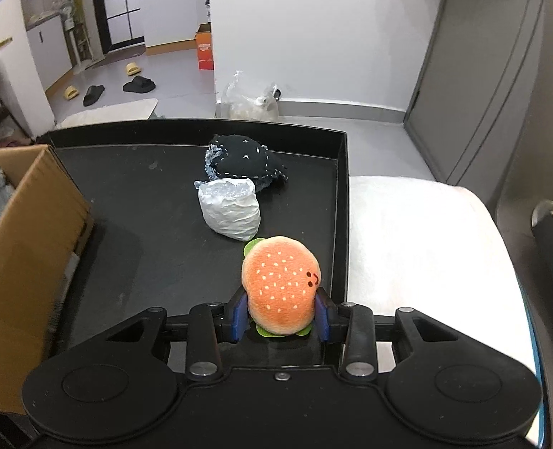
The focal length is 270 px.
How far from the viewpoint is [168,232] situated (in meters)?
0.21

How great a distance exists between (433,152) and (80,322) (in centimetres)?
123.5

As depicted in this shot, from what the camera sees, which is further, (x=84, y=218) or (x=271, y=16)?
(x=271, y=16)

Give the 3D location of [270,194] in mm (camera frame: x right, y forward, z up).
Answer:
(-6, 232, 26)

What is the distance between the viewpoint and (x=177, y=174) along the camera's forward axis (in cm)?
24.8

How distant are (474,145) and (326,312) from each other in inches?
38.19

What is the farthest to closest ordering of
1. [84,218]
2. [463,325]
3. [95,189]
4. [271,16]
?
[271,16] > [95,189] > [84,218] > [463,325]

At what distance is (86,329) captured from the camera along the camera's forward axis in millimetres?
159

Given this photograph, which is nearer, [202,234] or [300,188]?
[202,234]

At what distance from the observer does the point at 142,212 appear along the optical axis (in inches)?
8.79

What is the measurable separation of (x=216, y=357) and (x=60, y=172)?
18.9 cm

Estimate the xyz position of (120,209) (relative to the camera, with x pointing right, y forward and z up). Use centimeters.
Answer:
(-15.0, 22.5, 1.5)

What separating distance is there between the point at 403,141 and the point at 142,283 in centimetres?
123.9

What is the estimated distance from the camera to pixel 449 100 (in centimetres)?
80.8

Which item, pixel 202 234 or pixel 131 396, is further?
pixel 202 234

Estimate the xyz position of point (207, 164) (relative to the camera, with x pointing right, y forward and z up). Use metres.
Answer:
(-0.065, 0.239, 0.056)

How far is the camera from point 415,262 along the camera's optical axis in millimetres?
188

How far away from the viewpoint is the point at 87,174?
254 millimetres

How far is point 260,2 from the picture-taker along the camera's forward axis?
2.382 ft

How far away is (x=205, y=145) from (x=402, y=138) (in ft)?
3.73

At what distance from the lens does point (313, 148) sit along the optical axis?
9.89 inches

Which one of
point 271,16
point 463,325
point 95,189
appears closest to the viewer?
point 463,325

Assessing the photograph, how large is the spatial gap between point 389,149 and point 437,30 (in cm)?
62.0
